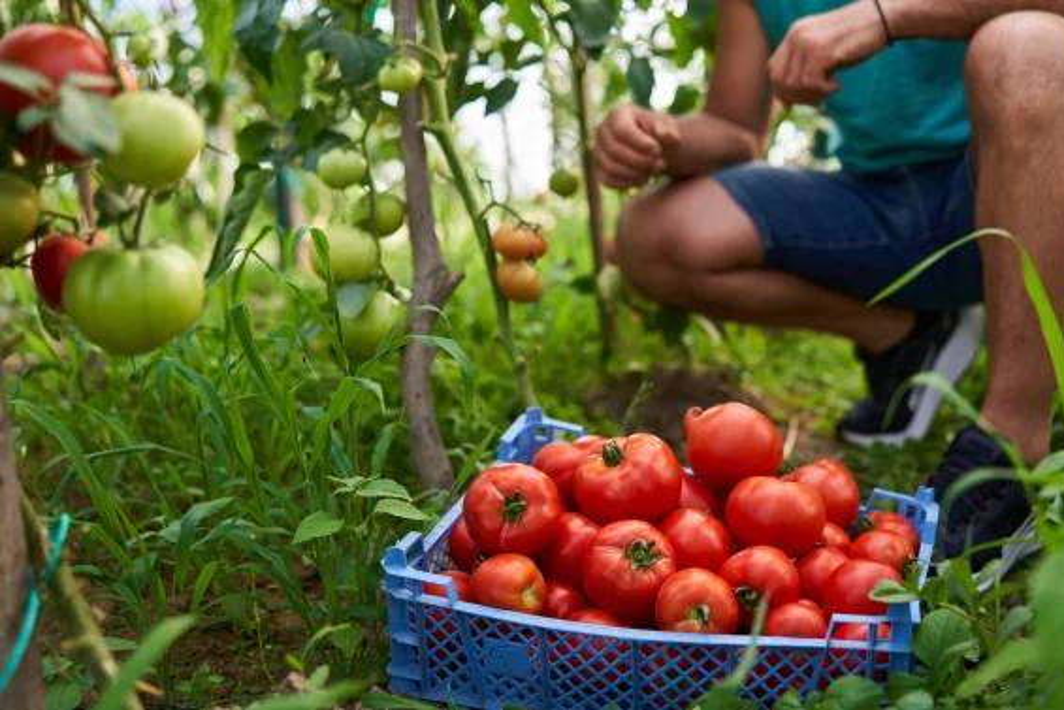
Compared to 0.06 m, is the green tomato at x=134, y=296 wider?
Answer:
Yes.
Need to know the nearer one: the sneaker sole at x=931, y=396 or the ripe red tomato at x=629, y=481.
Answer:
ripe red tomato
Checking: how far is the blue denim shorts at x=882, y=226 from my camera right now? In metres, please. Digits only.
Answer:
1.92
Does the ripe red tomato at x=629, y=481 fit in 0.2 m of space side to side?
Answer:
Yes.
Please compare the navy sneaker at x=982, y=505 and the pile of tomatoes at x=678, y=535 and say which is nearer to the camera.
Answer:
pile of tomatoes
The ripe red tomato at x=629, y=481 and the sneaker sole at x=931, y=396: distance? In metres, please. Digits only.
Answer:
0.66
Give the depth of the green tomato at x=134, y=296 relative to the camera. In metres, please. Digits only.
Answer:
1.11
